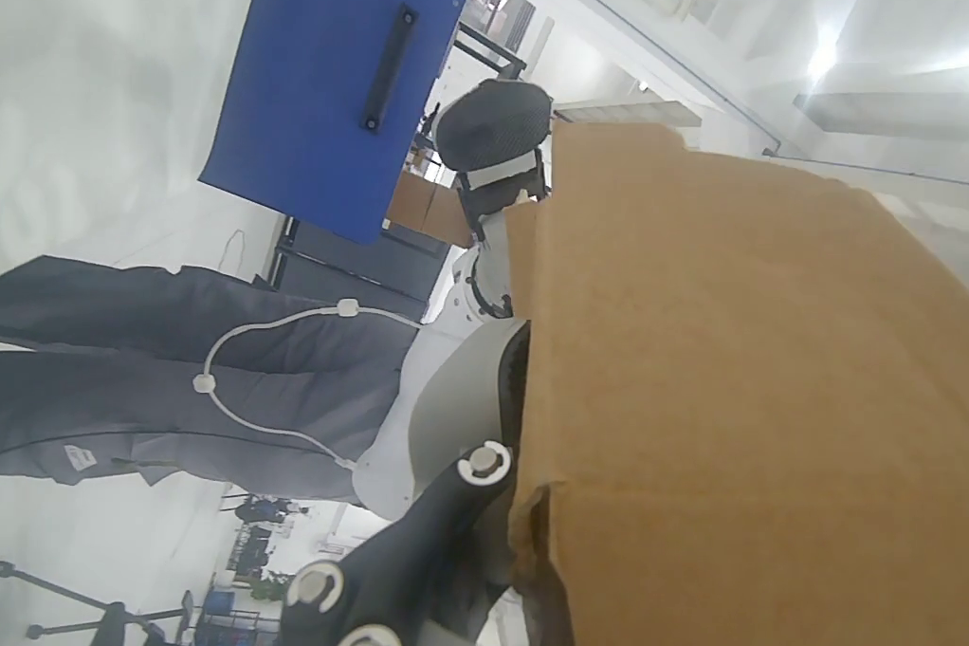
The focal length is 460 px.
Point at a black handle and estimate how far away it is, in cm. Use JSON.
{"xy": [406, 19], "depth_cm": 48.7}
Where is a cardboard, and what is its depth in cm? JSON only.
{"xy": [423, 207], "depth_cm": 73.5}
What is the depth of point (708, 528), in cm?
6.1
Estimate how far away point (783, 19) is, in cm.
495.4
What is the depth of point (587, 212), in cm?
10.5
